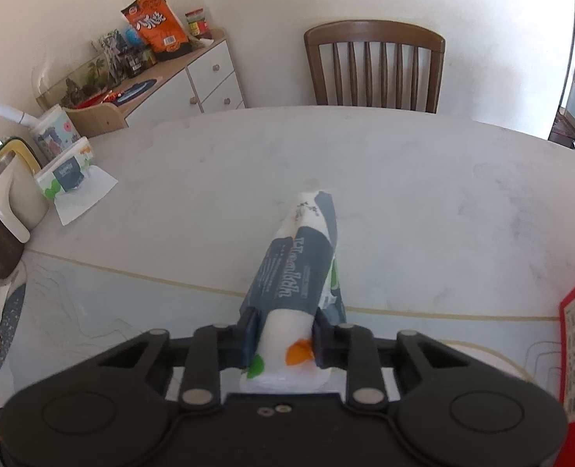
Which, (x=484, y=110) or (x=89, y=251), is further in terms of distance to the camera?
(x=484, y=110)

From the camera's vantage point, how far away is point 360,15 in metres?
0.725

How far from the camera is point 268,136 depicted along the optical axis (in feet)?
1.216

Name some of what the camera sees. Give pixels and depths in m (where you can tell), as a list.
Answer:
- jug (6, 201)
- white cabinet (197, 80): 0.753 m
- wooden chair (376, 32): 0.725 m
- grey-and-white tissue pack (297, 287): 0.121 m

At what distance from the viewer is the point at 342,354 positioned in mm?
92

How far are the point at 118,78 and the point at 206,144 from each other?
25.47 inches

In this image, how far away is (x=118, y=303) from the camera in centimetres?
24.5

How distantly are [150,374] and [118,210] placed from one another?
34.1 centimetres

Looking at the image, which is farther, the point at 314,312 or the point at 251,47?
the point at 251,47

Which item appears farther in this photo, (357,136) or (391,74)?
(391,74)

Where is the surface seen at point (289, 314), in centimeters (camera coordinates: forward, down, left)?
(11.3, 3.2, -0.1)

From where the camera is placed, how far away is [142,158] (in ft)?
1.346

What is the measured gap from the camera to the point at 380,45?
0.779 m

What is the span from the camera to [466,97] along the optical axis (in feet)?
2.716

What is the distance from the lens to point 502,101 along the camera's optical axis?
0.774 m

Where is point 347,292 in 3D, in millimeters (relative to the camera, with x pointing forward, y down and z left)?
(217, 45, -46)

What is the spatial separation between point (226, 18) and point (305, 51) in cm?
31.2

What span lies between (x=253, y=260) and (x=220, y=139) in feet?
0.723
